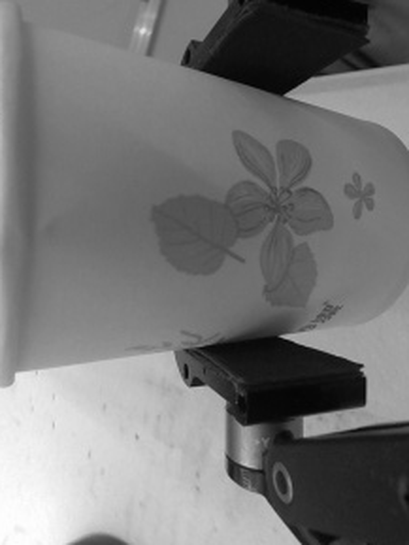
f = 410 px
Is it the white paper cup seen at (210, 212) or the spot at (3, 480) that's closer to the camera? white paper cup seen at (210, 212)
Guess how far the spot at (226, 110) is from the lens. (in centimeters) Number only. 7
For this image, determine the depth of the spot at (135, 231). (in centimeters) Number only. 6
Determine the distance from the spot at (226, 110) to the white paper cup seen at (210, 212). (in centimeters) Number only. 2
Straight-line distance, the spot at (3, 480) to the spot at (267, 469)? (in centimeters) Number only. 32
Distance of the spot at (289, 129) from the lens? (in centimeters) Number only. 8
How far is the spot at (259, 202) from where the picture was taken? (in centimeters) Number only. 7
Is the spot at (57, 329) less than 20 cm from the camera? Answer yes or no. yes
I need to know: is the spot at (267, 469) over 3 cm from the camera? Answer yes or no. yes
